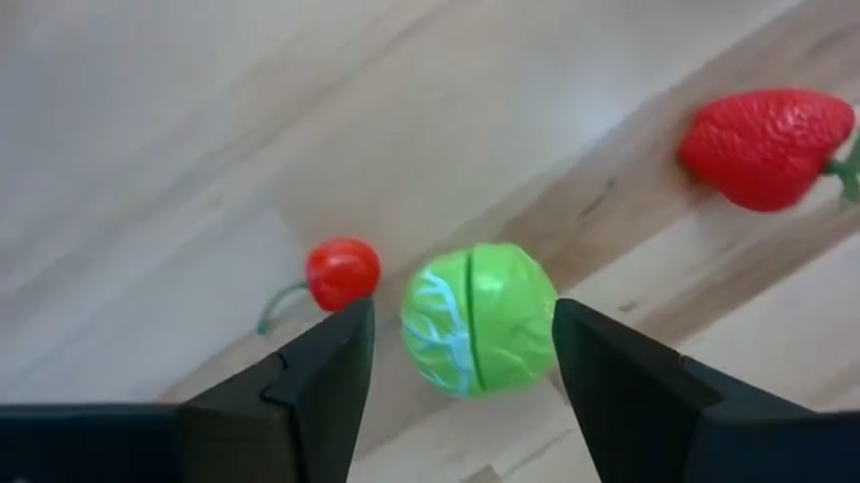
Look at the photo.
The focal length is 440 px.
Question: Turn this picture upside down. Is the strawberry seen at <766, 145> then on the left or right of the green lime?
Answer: left

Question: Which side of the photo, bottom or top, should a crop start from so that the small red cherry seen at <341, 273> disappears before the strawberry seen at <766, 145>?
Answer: bottom

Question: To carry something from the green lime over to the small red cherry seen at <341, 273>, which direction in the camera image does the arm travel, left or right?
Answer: left

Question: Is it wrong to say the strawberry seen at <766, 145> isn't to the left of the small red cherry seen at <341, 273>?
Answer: no

